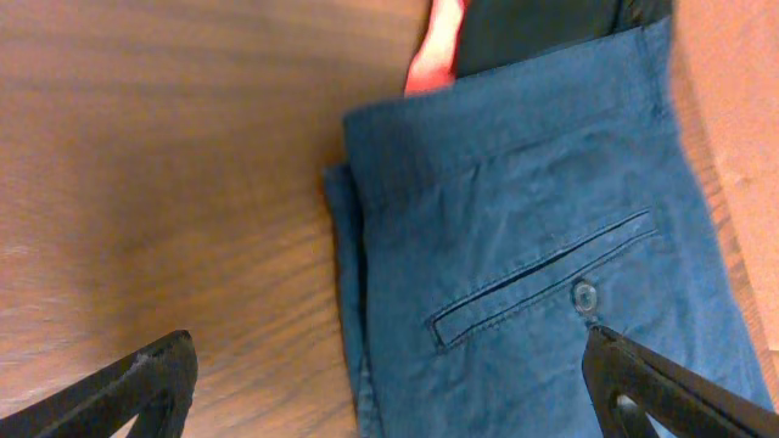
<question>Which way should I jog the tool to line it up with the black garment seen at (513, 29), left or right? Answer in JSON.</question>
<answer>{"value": "right"}</answer>
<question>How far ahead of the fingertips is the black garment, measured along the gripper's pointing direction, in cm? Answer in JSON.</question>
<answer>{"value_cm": 15.3}</answer>
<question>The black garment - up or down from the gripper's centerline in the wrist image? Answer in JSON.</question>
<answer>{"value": "up"}</answer>
